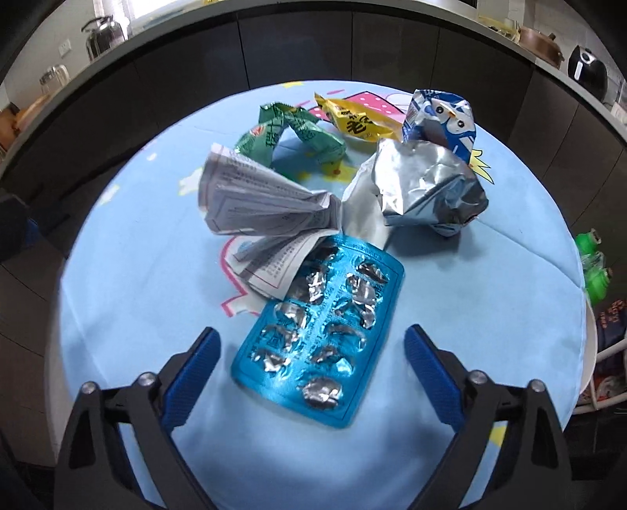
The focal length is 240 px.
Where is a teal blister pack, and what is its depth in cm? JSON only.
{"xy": [308, 355], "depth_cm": 10.7}
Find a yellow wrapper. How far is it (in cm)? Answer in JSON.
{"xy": [353, 119], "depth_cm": 17.9}
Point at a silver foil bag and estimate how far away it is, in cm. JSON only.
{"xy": [425, 184], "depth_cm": 11.6}
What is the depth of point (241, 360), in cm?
11.2
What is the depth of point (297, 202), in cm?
11.9
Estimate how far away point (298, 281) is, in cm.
12.7
